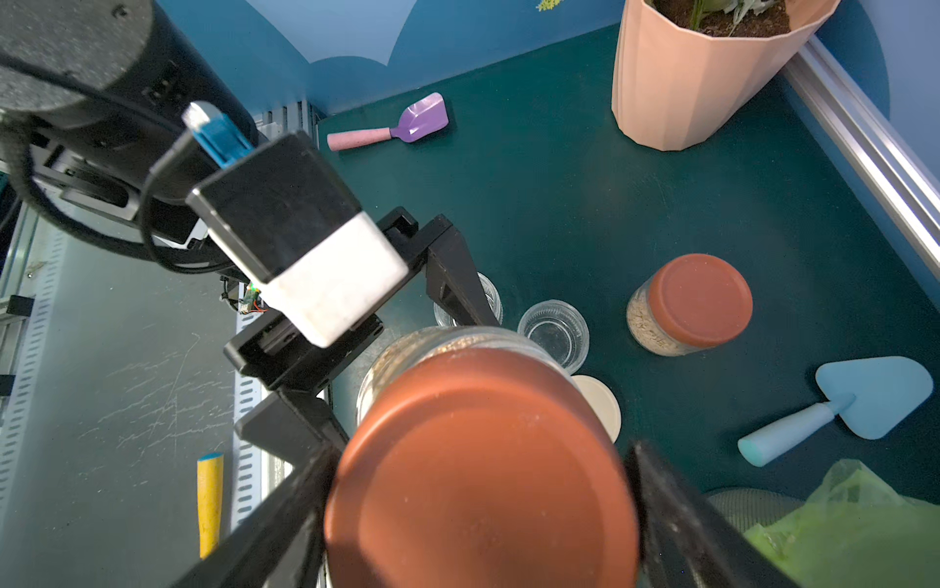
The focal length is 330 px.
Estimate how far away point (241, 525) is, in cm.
6.7
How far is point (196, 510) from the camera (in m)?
0.416
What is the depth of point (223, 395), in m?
0.460
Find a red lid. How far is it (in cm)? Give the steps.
Position in the image: (481, 493)
Edge pixels: (337, 469), (622, 466)
Size in pixels = √((622 - 337)² + (469 - 466)²) = 285 px
Physical size ≈ 6.8 cm
Distance = focal length · physical size / size in pixels = 330 · 6.8 / 285 = 7.9 cm
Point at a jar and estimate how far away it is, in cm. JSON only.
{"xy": [690, 309], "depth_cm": 30.7}
